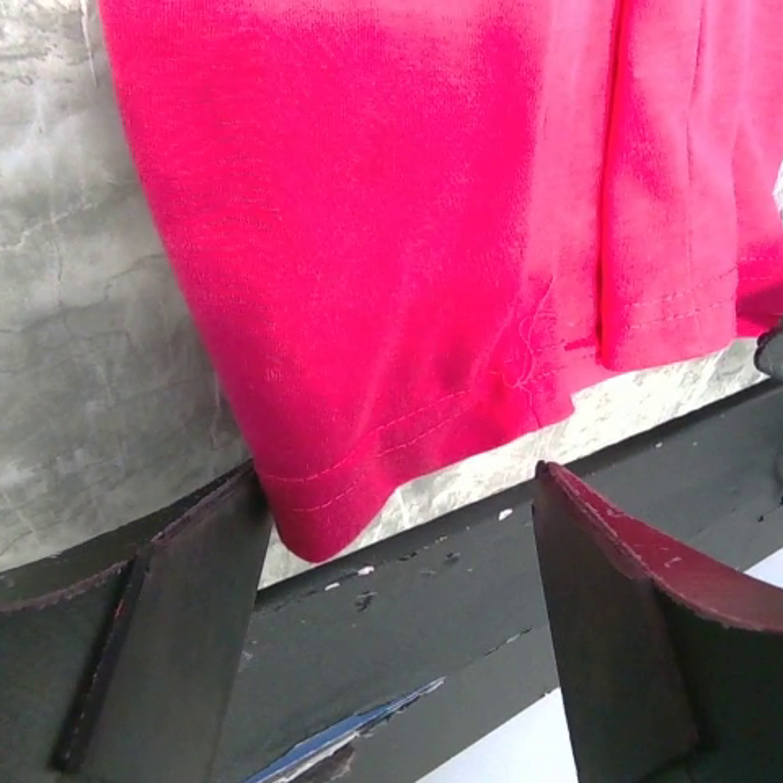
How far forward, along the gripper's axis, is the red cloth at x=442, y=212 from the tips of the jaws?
3.6 centimeters.
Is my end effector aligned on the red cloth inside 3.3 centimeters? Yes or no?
No.
